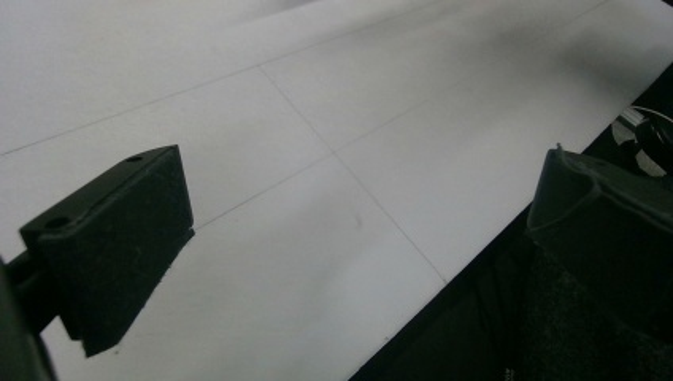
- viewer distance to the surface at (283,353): 6 inches.
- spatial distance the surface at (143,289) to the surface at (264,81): 8 inches.
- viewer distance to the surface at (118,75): 9 inches.
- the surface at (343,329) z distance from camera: 7 inches.
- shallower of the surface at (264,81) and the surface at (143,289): The surface at (143,289).
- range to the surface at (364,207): 8 inches.
